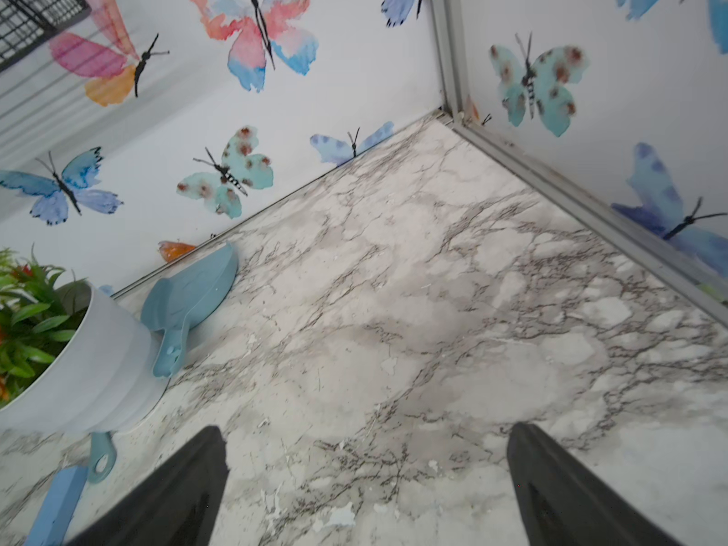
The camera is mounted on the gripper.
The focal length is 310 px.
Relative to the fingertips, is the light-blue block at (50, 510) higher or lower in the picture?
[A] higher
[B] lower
B
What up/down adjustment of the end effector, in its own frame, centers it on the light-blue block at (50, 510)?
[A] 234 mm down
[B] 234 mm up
A
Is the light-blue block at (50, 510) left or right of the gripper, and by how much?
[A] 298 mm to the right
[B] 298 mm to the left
B
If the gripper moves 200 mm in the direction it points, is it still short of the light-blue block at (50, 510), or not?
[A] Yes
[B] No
B
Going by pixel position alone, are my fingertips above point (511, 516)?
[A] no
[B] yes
B
